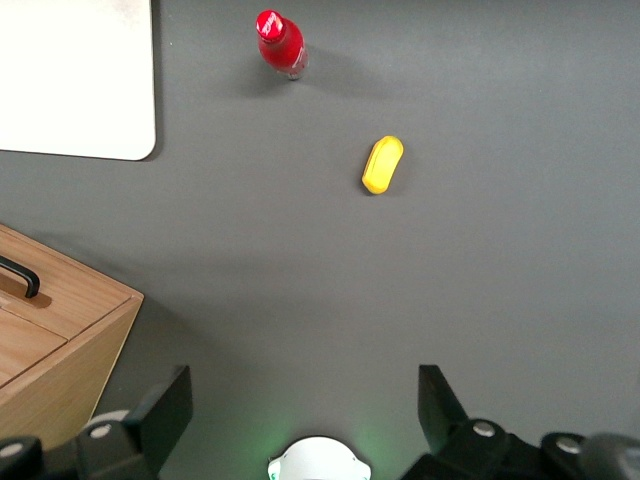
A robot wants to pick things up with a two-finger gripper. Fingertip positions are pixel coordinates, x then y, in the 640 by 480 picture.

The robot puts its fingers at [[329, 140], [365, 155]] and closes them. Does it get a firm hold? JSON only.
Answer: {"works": false, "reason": "misses"}

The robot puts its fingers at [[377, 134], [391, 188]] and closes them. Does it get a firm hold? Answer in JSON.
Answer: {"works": true}

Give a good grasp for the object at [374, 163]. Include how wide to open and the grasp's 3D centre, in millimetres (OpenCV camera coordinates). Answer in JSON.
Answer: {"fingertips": [[362, 156], [397, 172]], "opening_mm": 55, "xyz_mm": [80, -109, 553]}

